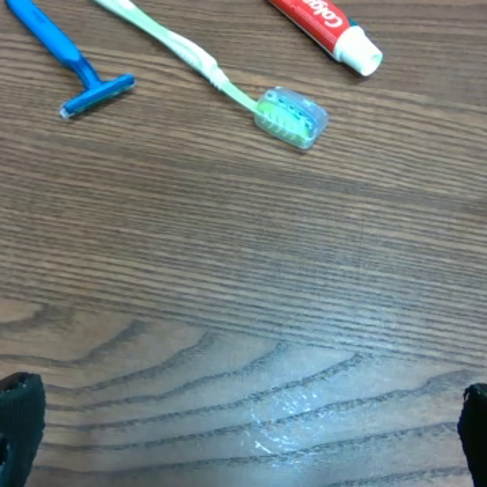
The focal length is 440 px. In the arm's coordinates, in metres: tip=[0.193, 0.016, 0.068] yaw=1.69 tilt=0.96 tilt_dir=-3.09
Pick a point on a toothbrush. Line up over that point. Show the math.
Toothbrush: pixel (290, 115)
Spot straight below the gripper: (226, 436)
Gap right in the image ~ 0.026 m
Gap up in the image ~ 0.153 m
Image right, in the arm's axes = (cos(yaw), sin(yaw)) = (cos(1.69), sin(1.69)) = (-0.119, 0.993)
Image up, in the arm's axes = (-sin(yaw), cos(yaw)) = (-0.993, -0.119)
Move = gap right * image right + gap up * image up = 0.026 * (-0.119, 0.993) + 0.153 * (-0.993, -0.119) = (-0.155, 0.008) m
Goal = tip + move = (0.193, 0.016) + (-0.155, 0.008) = (0.038, 0.024) m
Length of the move = sqrt((-0.155)**2 + 0.008**2) = 0.155 m
Lined up before moving (within 0.02 m)? 0.155 >= 0.02, so no
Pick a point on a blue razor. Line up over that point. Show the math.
Blue razor: pixel (100, 89)
Spot straight below the gripper: (226, 436)
Gap right in the image ~ -0.073 m
Gap up in the image ~ 0.165 m
Image right, in the arm's axes = (cos(yaw), sin(yaw)) = (cos(1.69), sin(1.69)) = (-0.119, 0.993)
Image up, in the arm's axes = (-sin(yaw), cos(yaw)) = (-0.993, -0.119)
Move = gap right * image right + gap up * image up = -0.073 * (-0.119, 0.993) + 0.165 * (-0.993, -0.119) = (-0.155, -0.092) m
Goal = tip + move = (0.193, 0.016) + (-0.155, -0.092) = (0.038, -0.076) m
Length of the move = sqrt((-0.155)**2 + (-0.092)**2) = 0.180 m
Lined up before moving (within 0.02 m)? 0.180 >= 0.02, so no
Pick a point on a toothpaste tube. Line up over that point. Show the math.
Toothpaste tube: pixel (328, 25)
Spot straight below the gripper: (226, 436)
Gap right in the image ~ 0.051 m
Gap up in the image ~ 0.225 m
Image right, in the arm's axes = (cos(yaw), sin(yaw)) = (cos(1.69), sin(1.69)) = (-0.119, 0.993)
Image up, in the arm's axes = (-sin(yaw), cos(yaw)) = (-0.993, -0.119)
Move = gap right * image right + gap up * image up = 0.051 * (-0.119, 0.993) + 0.225 * (-0.993, -0.119) = (-0.229, 0.024) m
Goal = tip + move = (0.193, 0.016) + (-0.229, 0.024) = (-0.036, 0.040) m
Length of the move = sqrt((-0.229)**2 + 0.024**2) = 0.230 m
Lined up before moving (within 0.02 m)? 0.230 >= 0.02, so no
